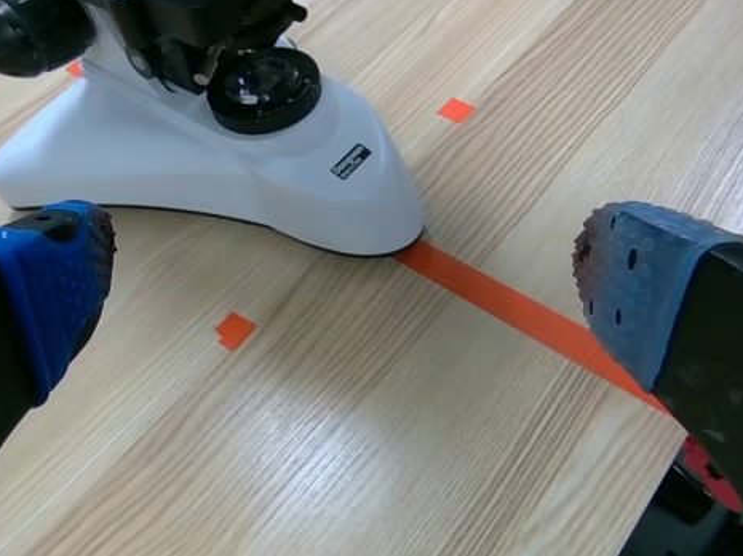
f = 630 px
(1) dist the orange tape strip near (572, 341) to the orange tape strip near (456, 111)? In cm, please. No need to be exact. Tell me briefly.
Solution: Close to 18 centimeters.
